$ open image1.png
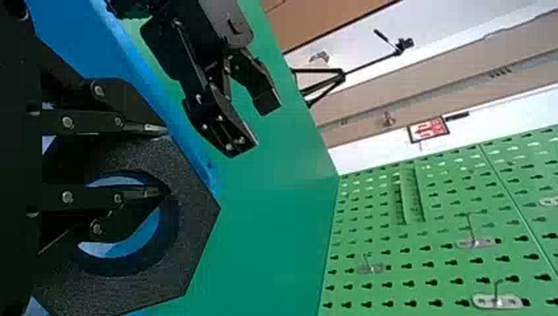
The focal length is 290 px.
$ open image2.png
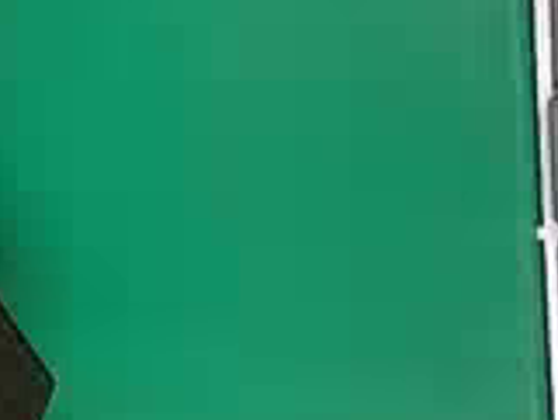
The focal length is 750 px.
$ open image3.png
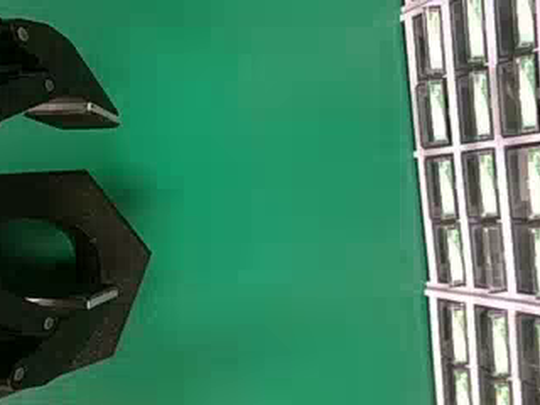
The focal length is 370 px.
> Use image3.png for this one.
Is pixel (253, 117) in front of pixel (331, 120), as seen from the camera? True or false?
true
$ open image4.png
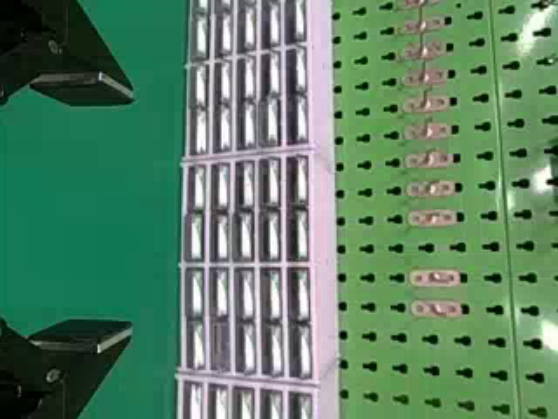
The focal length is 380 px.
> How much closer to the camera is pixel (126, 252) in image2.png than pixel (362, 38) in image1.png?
2.26 meters
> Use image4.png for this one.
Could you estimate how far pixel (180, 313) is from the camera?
about 0.59 meters
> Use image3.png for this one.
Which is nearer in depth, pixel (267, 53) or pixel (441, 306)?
pixel (267, 53)
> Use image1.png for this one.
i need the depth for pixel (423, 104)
about 1.60 meters
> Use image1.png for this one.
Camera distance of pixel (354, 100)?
about 2.09 meters
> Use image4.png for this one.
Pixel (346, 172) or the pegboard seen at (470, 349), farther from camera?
pixel (346, 172)
